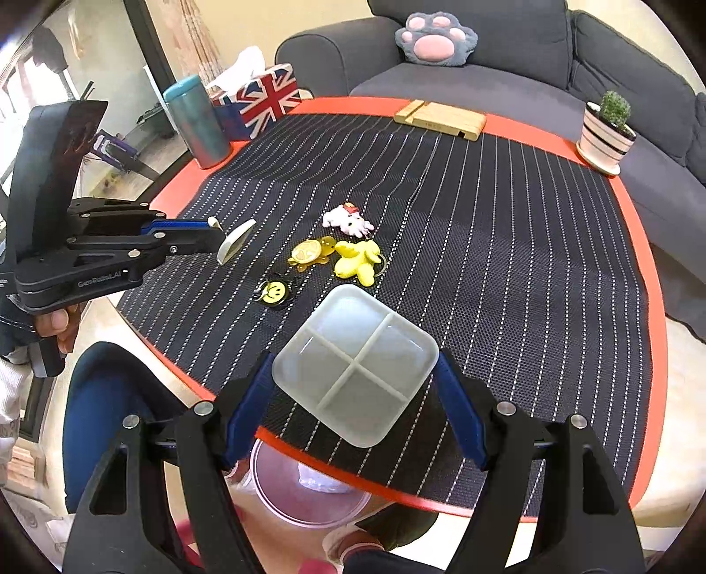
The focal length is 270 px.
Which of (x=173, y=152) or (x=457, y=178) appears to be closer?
(x=457, y=178)

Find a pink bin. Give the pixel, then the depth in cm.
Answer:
[309, 495], 44.5 cm

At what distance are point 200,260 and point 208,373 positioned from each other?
129 millimetres

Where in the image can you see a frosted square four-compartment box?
(353, 362)

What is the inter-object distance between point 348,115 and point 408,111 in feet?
0.34

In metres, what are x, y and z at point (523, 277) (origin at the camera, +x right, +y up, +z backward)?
(0.143, 0.008, -0.196)

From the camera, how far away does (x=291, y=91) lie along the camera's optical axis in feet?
1.39

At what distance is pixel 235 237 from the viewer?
0.16 metres

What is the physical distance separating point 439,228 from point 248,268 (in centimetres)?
18.0

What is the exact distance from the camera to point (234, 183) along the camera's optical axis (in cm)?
31.5

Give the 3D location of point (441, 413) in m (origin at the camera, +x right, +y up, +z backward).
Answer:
(0.058, -0.083, -0.157)

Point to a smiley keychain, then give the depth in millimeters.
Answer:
(275, 292), 210 millimeters

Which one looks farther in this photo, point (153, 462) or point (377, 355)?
point (377, 355)

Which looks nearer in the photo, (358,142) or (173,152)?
(358,142)

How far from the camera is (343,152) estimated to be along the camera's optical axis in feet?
1.06

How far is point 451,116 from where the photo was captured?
12.84 inches

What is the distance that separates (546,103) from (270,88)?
2.302 feet

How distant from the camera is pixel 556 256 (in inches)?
7.79

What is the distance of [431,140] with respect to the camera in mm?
316

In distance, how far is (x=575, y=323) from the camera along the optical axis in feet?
0.55
